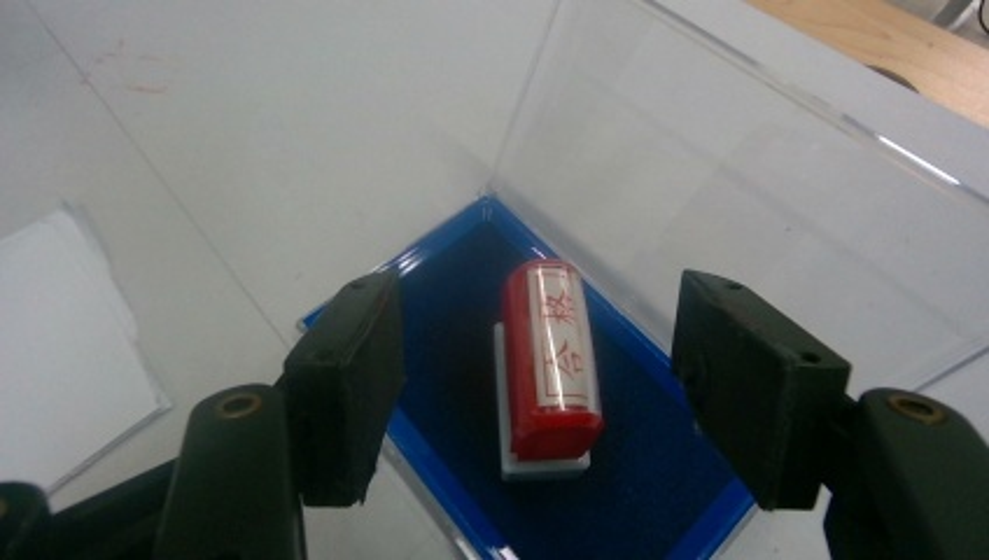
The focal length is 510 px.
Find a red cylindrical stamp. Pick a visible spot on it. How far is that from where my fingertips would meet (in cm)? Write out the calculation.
Where the fingertips would meet: pixel (533, 308), depth ≈ 11.2 cm
Red cylindrical stamp: pixel (553, 404), depth ≈ 11.5 cm
Ahead = object depth - fingertip depth = 11.5 - 11.2 = 0.3 cm
Right of the fingertips ≈ 0.5 cm
Down from the fingertips ≈ 2.2 cm
Total distance = sqrt(ahead^2 + right^2 + down^2) = sqrt(0.3^2 + 0.5^2 + 2.2^2) = 2.3 cm
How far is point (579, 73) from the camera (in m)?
0.254
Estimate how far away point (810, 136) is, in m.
0.233
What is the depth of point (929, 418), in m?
0.063
